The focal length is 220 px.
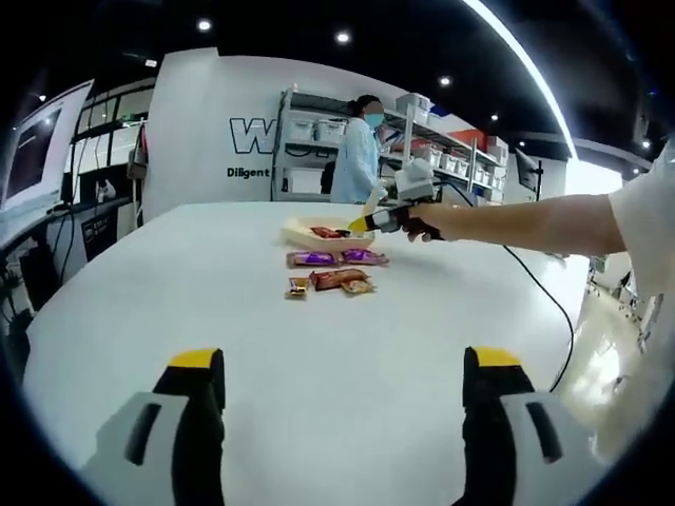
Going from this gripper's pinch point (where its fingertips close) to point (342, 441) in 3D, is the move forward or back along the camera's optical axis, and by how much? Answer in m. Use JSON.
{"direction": "back", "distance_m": 0.025}

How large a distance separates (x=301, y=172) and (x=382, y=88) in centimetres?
218.5

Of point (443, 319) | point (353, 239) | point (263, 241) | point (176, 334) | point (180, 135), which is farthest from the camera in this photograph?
point (180, 135)

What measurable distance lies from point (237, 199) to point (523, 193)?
571.9 centimetres

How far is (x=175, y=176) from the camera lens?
2010 millimetres

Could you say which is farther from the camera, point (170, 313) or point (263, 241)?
point (263, 241)

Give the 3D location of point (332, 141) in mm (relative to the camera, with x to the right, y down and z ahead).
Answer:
(-102, -1247, 2255)

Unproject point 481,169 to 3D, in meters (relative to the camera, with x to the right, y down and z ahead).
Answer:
(2.691, -1.633, 3.452)

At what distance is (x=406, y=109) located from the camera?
256.8 centimetres

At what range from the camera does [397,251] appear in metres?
0.48

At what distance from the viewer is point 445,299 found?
0.28 metres

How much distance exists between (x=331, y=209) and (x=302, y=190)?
155.1cm

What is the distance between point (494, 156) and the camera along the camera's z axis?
148.68 inches

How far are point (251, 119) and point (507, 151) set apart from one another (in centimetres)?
539.6

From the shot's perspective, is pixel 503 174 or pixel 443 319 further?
pixel 503 174

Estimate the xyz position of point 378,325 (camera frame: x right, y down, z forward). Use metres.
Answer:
(0.038, 0.075, 0.224)

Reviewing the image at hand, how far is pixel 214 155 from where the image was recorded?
2265mm

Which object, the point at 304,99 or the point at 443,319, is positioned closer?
the point at 443,319

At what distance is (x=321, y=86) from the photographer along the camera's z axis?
8.260ft

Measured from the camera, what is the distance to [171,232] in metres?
0.46

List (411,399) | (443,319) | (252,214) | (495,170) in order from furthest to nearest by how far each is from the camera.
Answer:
(495,170) → (252,214) → (443,319) → (411,399)

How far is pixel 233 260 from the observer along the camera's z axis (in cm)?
34.0

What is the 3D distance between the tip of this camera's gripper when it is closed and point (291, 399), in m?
0.06

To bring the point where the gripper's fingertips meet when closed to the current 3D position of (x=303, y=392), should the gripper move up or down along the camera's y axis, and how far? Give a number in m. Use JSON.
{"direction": "down", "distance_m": 0.048}

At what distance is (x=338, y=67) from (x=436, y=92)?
1.78m

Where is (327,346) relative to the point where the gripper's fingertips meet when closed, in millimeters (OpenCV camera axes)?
(-10, 32, 63)

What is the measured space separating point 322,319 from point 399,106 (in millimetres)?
3491
